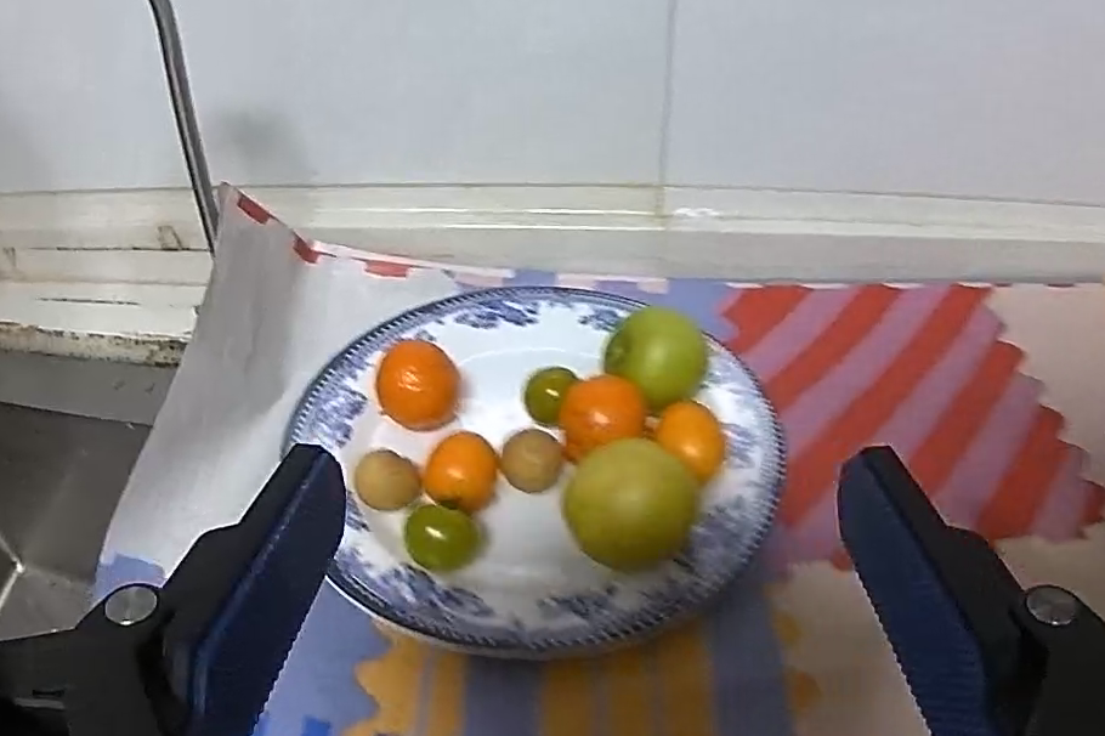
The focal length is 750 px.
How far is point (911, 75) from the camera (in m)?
0.377
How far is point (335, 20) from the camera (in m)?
0.364
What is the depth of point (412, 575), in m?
0.257
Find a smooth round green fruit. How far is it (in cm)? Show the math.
Position in the image: (630, 503)
Edges: (584, 552), (678, 458)
Size in pixels = sqrt((678 - 584)^2 + (552 - 458)^2) = 133 px
Real size ≈ 4.8 cm
Depth = focal length * real size / size in pixels = 750 * 4.8 / 133 = 27.1 cm
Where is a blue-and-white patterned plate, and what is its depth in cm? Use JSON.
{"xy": [528, 596], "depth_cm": 25.2}
